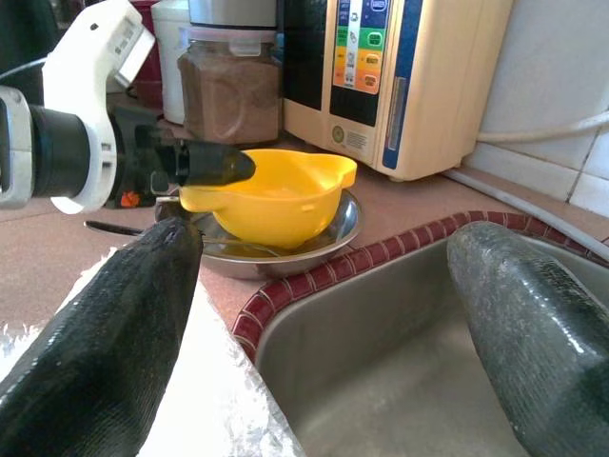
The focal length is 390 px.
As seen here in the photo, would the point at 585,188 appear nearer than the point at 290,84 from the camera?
Yes

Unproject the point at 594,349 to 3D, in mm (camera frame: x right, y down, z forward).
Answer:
(44, 19, 56)

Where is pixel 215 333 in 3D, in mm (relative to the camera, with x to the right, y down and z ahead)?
(-37, 48, 164)

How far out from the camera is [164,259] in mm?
78

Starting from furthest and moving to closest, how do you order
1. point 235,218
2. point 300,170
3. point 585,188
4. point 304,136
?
point 304,136
point 585,188
point 300,170
point 235,218

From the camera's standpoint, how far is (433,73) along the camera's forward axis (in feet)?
1.153

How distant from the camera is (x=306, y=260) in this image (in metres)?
0.258

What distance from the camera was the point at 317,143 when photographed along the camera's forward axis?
1.583ft

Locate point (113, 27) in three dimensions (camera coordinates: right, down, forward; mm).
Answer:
(-105, -110, 212)

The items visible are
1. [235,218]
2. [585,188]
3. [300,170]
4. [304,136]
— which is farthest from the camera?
[304,136]

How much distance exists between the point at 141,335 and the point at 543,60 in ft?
1.598

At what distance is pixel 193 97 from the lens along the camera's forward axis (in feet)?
1.618

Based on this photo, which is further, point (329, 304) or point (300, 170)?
point (300, 170)

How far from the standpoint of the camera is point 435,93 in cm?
36.5

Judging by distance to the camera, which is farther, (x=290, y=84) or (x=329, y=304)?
(x=290, y=84)

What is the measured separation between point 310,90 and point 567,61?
276 mm

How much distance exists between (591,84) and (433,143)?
0.164 m

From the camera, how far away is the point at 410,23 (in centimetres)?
33.7

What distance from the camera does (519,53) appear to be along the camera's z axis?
16.68 inches

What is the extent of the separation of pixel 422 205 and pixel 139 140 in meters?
0.285

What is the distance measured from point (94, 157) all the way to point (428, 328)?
358 mm

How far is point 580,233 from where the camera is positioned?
34.3cm
